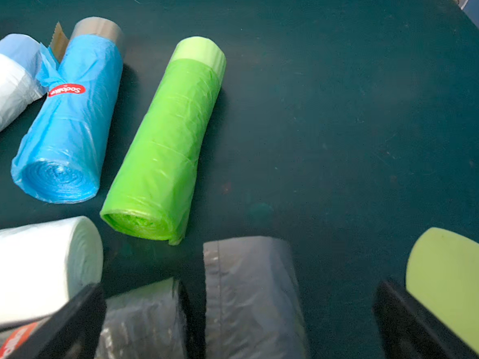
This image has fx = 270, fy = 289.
how much further does the gripper need to advance to be level with the blue roll at (58, 162)
Reply in plain English. -> Close to 7.9 cm.
How far up or down in the gripper frame must the TCP shift to be aligned with the blue roll at (58, 162)? Reply in plain English. -> 0.8 cm up in the tool frame.
Operator check: the blue roll at (58, 162) left or right of TCP? Reply in plain English. -> Left, that's it.
My fingers need to get to the red oval sticker at (71, 87). Left or right, up or down, forward or back, by how much each? Reply in plain English. -> 11.5 cm to the left, 3.8 cm up and 12.7 cm forward to get there.
How far ahead along the tool axis is the green roll at (145, 211) from the TCP? Reply in plain English. -> That'd be 5.3 cm.
Which way, and how far, should the hand shift sideways to be centered on the green roll at (145, 211)? Reply in plain English. -> My estimate is 4.9 cm to the left.
